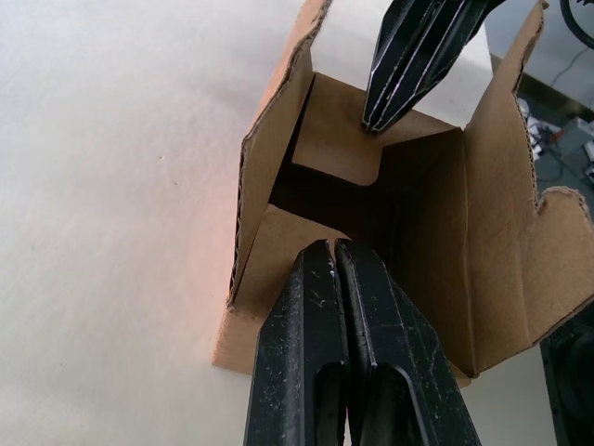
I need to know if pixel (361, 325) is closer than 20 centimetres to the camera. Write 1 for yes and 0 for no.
1
